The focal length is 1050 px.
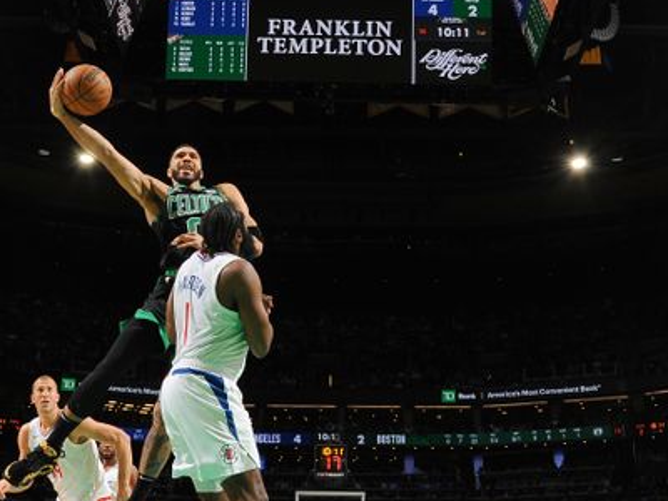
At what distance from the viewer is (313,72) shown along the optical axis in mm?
12009

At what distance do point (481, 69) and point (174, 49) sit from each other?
3.60 metres

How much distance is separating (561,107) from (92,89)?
836 cm

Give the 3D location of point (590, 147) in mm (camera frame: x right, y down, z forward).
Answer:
(6531, -2620, 26951)

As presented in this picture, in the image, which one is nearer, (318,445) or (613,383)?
(318,445)

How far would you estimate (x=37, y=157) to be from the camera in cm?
2876

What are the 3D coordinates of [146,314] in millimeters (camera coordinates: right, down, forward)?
(-1079, 369, 6042)

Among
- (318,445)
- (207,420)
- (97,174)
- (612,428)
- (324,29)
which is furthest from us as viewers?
(612,428)

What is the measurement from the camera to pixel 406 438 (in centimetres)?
3579

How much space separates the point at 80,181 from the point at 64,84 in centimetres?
2456

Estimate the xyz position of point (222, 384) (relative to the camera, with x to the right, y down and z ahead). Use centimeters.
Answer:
(-49, 59, 464)

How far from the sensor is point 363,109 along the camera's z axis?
14.2 m

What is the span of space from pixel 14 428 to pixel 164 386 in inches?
1261

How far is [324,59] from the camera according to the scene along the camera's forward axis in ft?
39.4

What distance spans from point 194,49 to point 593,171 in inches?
755

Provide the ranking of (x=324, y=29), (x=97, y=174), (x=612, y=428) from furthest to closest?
(x=612, y=428) → (x=97, y=174) → (x=324, y=29)

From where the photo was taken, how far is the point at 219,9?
12494 millimetres

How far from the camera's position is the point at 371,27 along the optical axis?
12.2 m

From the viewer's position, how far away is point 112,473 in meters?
8.37

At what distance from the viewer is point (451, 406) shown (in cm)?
3677

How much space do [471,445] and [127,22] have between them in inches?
1041

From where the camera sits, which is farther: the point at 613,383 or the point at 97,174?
the point at 613,383
